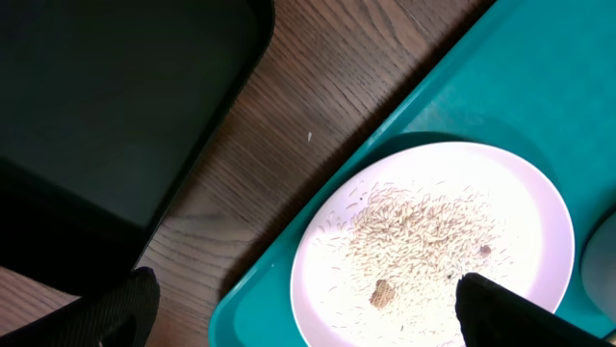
Across and up/down, how far is the tray at (516, 94) from where the TCP is pointing, in centimetres? Answer in a sentence.
Lining up the fingers on the tray at (516, 94) means moving them 12.7 cm right and 3.2 cm up.
Does the bowl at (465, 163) appear on the right-hand side relative to the gripper? (Y/N)
Y
From the camera, how far is the bowl, in centimetres? Answer in a sentence.
The distance between the lens and the bowl is 19.2 cm.
